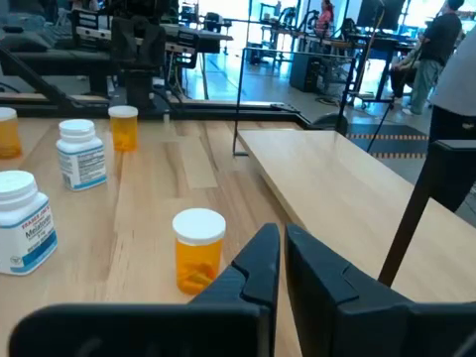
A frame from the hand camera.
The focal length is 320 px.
> Point to an orange bottle, then give the depth in cm.
198,249, 26.3 centimeters
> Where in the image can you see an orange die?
Orange die not found.
